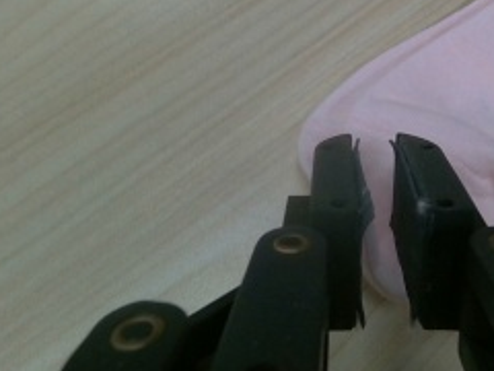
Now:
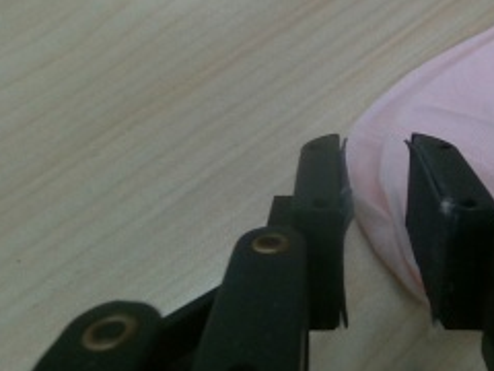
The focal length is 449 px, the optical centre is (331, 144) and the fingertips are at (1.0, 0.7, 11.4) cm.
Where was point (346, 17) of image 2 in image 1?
[282, 13]
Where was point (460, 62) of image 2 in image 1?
[414, 55]
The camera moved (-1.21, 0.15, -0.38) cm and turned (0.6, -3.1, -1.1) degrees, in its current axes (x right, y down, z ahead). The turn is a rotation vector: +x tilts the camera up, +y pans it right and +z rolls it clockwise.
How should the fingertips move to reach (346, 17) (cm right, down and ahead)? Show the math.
In image 1: (282, 13)
Lens distortion: small
Corrected for the turn = (282, 13) rotated by (-0.6, 3.1, 1.1) degrees = (309, 18)
Disparity in x = 309 - 346 = -37 px
Pixels from centre = 309 - 331 = -22 px
Depth = (focal length × move right - pixels from centre × move ahead) / disparity = (449 × (-1.21) - (-22) × (-0.38)) / (-37) = (-543.29 - 8.36) / (-37) = -551.65 / (-37) = 14.9 cm
Right of the camera = (x - centre x) × depth / focal length = (346 - 331) × 14.9 / 449 = 0.5 cm
Down from the camera = (y - centre y) × depth / focal length = (17 - 144) × 14.9 / 449 = -4.2 cm
Offset = (right, down, depth) - fingertips = (0.5, -4.2, 14.9) - (1.0, 0.7, 11.4) = (-0.5, -4.9, 3.5) cm
Between the fingers? no
